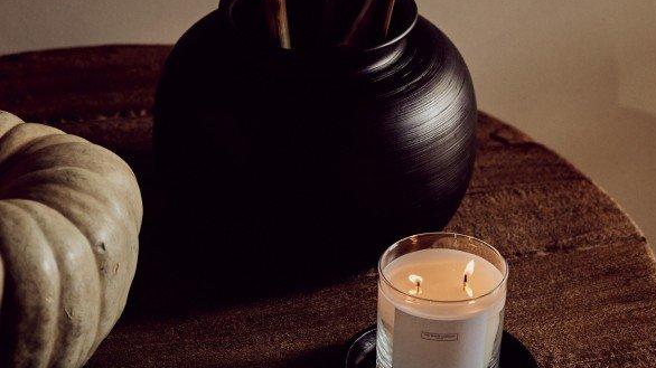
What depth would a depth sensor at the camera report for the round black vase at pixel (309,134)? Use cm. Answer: 127 cm
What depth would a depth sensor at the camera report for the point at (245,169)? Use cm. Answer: 128 cm
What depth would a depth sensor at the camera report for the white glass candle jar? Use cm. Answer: 120 cm
